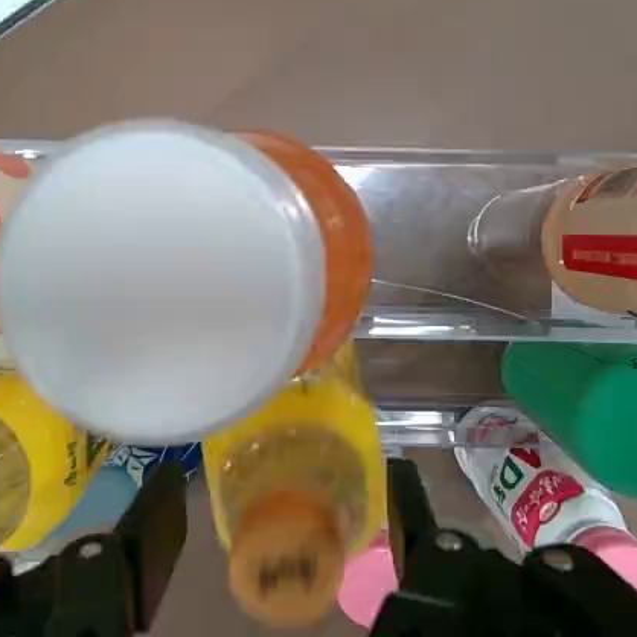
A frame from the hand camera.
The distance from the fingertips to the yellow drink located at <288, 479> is 0.013 meters.
